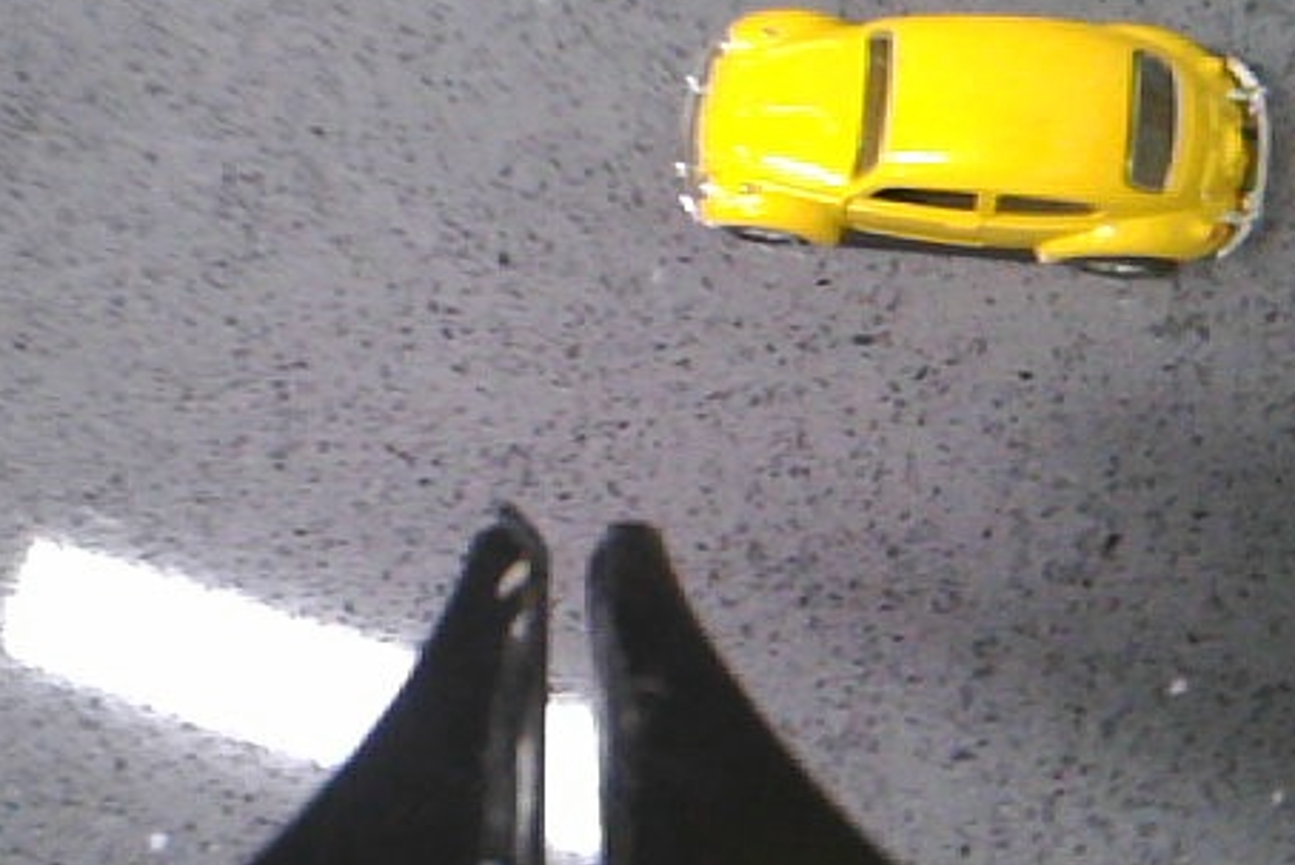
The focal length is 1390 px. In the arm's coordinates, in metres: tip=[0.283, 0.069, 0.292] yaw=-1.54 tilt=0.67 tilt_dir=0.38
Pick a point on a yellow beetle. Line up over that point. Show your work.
Yellow beetle: at (1062, 141)
Going straight down, the gripper lands at: (790, 617)
Offset right in the image: about 0.060 m
Offset up in the image: about 0.082 m
Image right, in the arm's axes = (cos(yaw), sin(yaw)) = (cos(-1.54), sin(-1.54)) = (0.031, -1.000)
Image up, in the arm's axes = (-sin(yaw), cos(yaw)) = (1.000, 0.031)
Move = offset right * image right + offset up * image up = 0.060 * (0.031, -1.000) + 0.082 * (1.000, 0.031) = (0.084, -0.057) m
New position = tip + move = (0.283, 0.069) + (0.084, -0.057) = (0.367, 0.012) m
Distance to move = sqrt(0.084^2 + (-0.057)^2) = 0.102 m
Lined up to begin with (within 0.02 m)? 0.102 >= 0.02, so no
